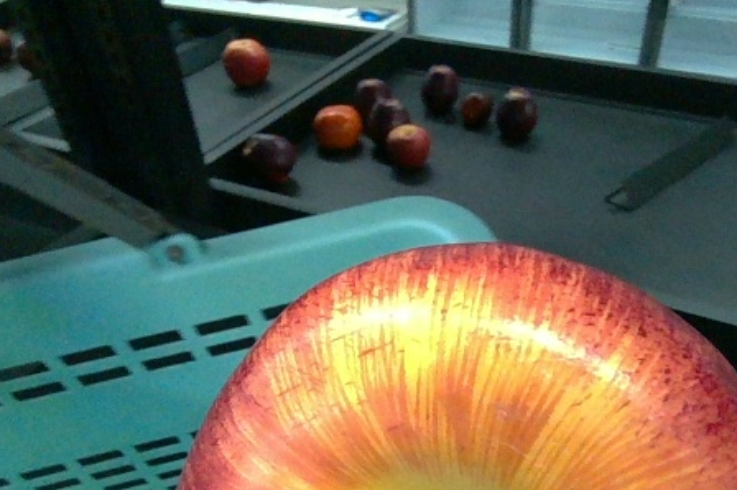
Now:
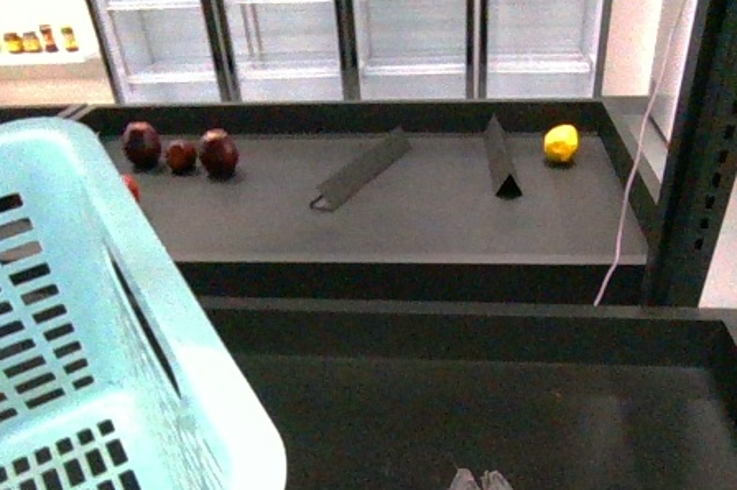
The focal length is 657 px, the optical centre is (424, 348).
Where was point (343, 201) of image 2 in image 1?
[644, 201]
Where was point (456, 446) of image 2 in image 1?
out of view
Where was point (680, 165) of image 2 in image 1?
out of view
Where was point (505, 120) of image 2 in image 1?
out of view
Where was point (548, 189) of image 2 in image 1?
out of view
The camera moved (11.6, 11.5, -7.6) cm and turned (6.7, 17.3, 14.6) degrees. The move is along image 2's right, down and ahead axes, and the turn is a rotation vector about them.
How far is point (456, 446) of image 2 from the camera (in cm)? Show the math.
In image 1: out of view, so can't triangulate
Depth ~ 68.2 cm
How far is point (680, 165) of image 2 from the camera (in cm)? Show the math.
In image 1: out of view, so can't triangulate
Depth ~ 70.0 cm
